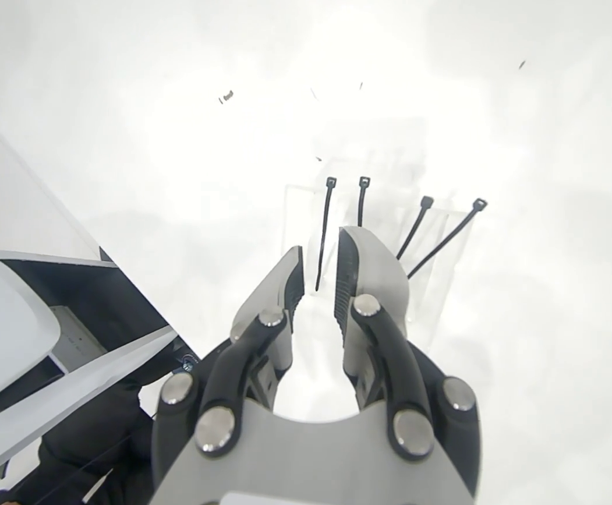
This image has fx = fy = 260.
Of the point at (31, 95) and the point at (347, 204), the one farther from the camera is the point at (31, 95).
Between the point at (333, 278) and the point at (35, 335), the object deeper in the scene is the point at (35, 335).
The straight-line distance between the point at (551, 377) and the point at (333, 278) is 14.8cm.
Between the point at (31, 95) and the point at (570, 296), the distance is 43.1cm.
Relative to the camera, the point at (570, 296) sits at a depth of 14.0cm.
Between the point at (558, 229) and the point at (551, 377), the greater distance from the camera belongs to the point at (551, 377).
